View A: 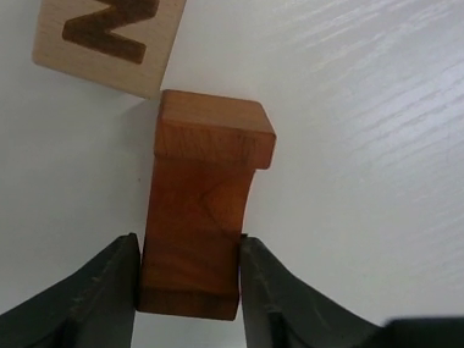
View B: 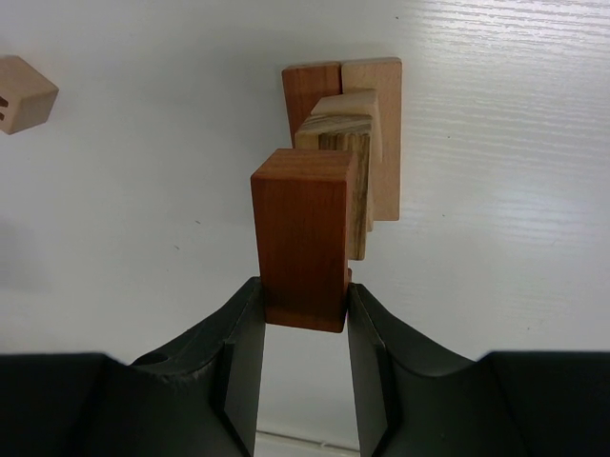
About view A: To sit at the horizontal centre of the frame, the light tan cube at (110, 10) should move right.
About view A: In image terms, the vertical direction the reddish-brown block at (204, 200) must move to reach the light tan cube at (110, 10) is up.
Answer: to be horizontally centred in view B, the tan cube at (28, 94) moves right.
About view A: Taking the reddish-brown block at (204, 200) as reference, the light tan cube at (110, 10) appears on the left side in the photo.
